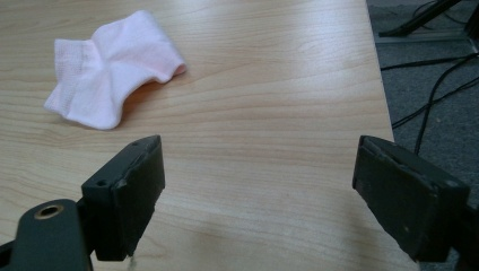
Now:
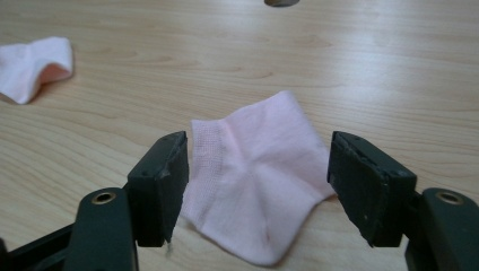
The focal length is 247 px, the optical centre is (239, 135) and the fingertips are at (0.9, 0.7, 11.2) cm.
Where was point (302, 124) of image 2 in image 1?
[151, 29]
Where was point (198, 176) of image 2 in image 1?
[61, 79]
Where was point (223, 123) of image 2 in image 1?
[90, 42]
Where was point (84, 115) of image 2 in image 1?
out of view
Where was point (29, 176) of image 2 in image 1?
out of view
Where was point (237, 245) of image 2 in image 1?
[94, 121]
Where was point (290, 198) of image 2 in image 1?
[137, 81]
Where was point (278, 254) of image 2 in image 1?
[117, 117]
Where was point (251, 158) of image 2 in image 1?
[106, 58]
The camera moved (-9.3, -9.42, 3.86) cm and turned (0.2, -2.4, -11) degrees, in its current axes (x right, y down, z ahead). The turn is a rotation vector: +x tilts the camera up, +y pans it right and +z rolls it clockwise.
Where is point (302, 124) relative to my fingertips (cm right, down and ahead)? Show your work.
Same point in image 1: (151, 29)
Lens distortion: small
Without the rotation = (151, 29) rotated by (-0.2, 2.4, 11) degrees = (184, 18)
Disparity in x = 184 - 302 = -118 px
Pixels from centre = 184 - 239 = -55 px
Depth = (focal length × move right - pixels from centre × move ahead) / disparity = (247 × (-9.3) - (-55) × 3.86) / (-118) = (-2297.1 - (-212.3)) / (-118) = -2084.8 / (-118) = 17.7 cm
Right of the camera = (x - centre x) × depth / focal length = (302 - 239) × 17.7 / 247 = 4.5 cm
Down from the camera = (y - centre y) × depth / focal length = (124 - 135) × 17.7 / 247 = -0.8 cm
From the fingertips = (right, down, depth) - fingertips = (4.5, -0.8, 17.7) - (0.9, 0.7, 11.2) = (3.6, -1.5, 6.5) cm
Between the fingers? no
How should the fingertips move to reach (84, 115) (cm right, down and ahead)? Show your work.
Same point in image 1: out of view, so can't triangulate
Depth ≈ 23.1 cm
Right of the camera ≈ -14.7 cm
Down from the camera ≈ -1.8 cm
From the fingertips = (right, down, depth) - fingertips = (-14.7, -1.8, 23.1) - (0.9, 0.7, 11.2) = (-15.6, -2.5, 11.9) cm
Between the fingers? no
